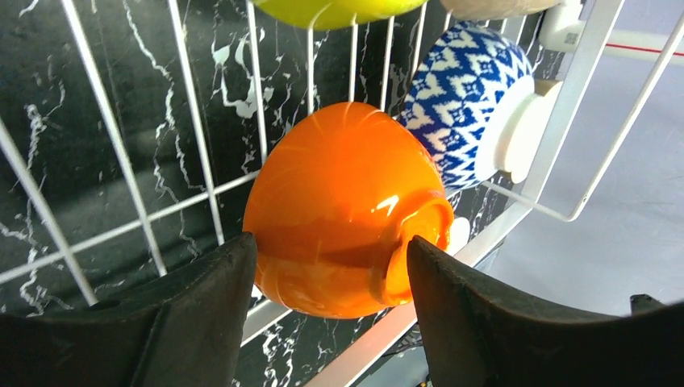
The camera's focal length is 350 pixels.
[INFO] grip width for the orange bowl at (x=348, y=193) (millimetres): 68
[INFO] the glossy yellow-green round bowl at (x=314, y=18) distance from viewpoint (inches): 5.0
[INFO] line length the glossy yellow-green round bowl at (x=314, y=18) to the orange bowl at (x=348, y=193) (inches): 2.6
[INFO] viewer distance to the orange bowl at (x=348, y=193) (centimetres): 13.1
